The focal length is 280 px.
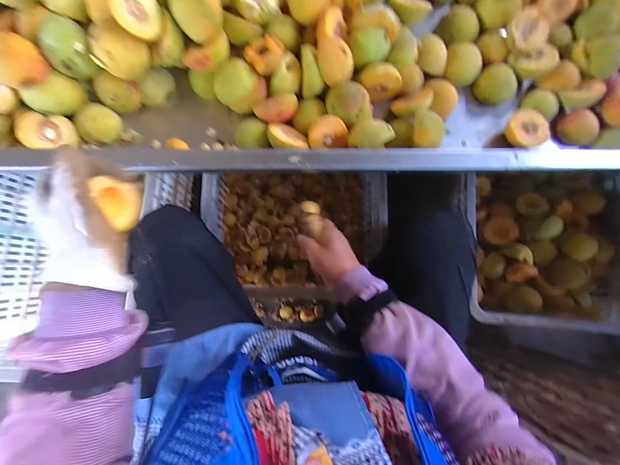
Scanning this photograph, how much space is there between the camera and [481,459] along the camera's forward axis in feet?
0.736

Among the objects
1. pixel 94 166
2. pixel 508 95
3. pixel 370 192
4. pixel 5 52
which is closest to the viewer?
pixel 94 166

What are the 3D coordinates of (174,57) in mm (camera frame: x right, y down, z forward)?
(-176, -227, 361)

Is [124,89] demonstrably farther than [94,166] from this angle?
Yes

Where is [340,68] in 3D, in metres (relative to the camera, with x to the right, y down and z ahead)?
(0.041, -0.215, 0.366)

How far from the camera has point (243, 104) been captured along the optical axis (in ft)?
1.251

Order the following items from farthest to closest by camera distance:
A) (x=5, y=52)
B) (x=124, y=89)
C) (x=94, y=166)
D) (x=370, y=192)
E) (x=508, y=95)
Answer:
1. (x=370, y=192)
2. (x=508, y=95)
3. (x=124, y=89)
4. (x=5, y=52)
5. (x=94, y=166)

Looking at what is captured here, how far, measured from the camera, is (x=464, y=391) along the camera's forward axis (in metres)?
0.270

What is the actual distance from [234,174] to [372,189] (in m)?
0.305

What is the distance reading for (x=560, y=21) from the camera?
17.71 inches

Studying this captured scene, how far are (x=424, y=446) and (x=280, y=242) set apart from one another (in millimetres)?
456

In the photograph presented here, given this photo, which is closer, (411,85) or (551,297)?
(411,85)

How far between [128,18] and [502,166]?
500 millimetres

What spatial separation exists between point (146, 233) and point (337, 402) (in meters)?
0.279

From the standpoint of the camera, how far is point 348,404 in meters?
0.223

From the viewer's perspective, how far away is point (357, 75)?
406mm

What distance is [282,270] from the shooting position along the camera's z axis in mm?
607

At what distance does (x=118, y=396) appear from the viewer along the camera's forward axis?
10.16 inches

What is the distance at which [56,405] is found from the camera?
221mm

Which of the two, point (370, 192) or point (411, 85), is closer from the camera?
point (411, 85)

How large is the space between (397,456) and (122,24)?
0.492 m

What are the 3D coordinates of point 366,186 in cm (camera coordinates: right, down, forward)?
(12.8, -10.3, 63.1)

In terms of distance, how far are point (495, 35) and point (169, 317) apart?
623 millimetres
